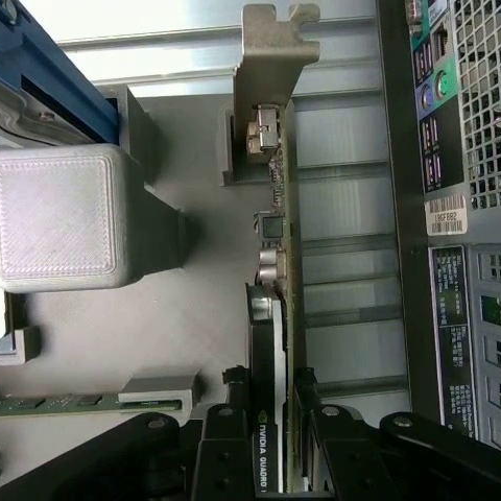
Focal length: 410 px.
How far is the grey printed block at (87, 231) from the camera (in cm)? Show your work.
Actual span ~ 2.8 cm
Edge pixels: (82, 145), (91, 289)
Apparent span = sqrt((91 - 82)**2 + (289 - 145)**2) = 144 px
Distance = focal length * actual span / apparent span = 410 * 2.8 / 144 = 8.0 cm
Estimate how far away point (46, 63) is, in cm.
11.5
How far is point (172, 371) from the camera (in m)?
0.223
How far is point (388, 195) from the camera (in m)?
0.227
